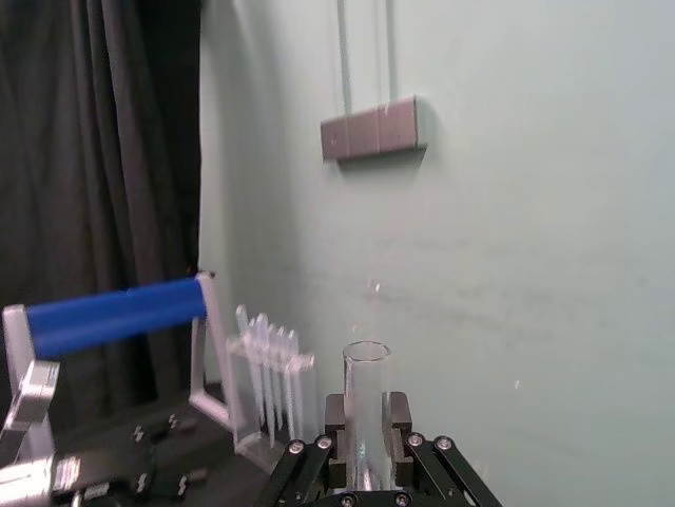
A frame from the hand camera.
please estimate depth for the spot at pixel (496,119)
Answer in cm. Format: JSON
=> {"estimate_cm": 60.1}
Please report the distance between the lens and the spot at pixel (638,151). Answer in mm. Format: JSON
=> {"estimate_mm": 481}
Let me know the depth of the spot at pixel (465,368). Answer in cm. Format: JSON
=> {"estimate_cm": 69.5}
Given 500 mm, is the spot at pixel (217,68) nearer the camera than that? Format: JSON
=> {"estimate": false}
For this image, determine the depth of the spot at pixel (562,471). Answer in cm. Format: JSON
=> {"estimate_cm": 59.3}
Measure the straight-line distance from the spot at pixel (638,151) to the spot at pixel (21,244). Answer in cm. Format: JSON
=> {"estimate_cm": 131.3}
